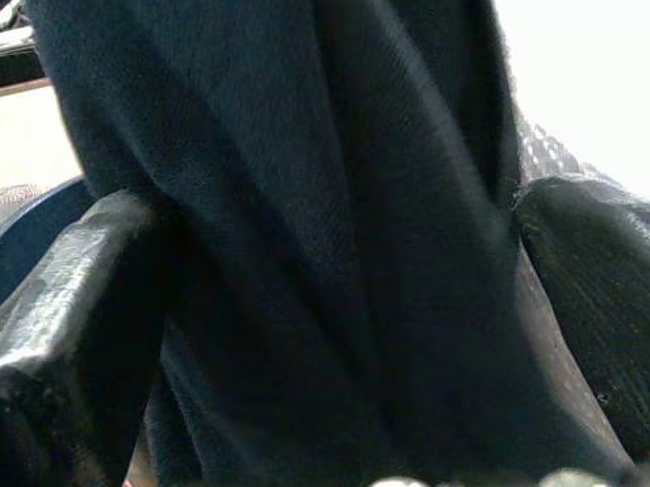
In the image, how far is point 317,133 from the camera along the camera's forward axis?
81 mm

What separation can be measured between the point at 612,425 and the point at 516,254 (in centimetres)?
3.3

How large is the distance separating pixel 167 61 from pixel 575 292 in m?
0.07

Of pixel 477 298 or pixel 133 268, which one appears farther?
pixel 477 298

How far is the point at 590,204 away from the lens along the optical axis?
78 mm

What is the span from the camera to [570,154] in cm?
15.1

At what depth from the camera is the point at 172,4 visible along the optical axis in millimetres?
75

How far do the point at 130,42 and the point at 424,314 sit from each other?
0.07 m

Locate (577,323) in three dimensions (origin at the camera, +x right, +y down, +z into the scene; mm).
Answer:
(38, 12, 81)

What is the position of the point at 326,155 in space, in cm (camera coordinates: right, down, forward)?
(0.0, -1.4, 8.3)

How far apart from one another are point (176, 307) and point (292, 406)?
29 millimetres

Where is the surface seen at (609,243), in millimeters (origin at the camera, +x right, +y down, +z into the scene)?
(38, 0, 72)

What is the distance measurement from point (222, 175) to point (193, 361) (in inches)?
1.41

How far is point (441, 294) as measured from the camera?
0.320ft

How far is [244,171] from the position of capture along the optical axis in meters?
0.08

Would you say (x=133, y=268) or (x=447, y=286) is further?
(x=447, y=286)

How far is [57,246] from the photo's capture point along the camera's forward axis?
0.07m

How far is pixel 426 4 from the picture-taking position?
9.2 centimetres

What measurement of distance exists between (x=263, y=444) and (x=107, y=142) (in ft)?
0.21

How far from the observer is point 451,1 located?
0.310 ft
